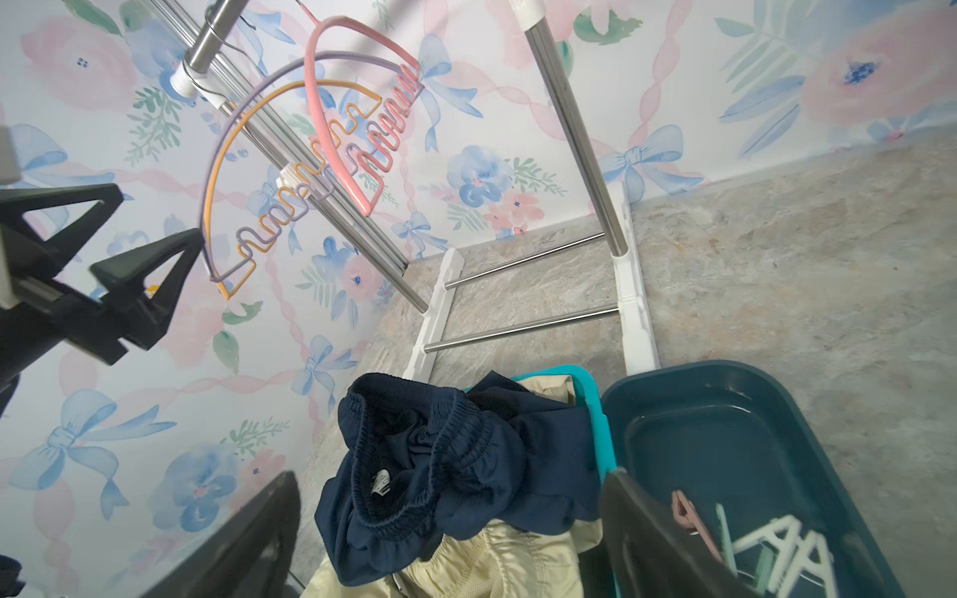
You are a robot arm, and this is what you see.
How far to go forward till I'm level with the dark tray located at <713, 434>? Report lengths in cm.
19.7

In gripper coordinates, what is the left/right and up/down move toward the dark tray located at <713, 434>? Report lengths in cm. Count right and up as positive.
26.8, -19.0

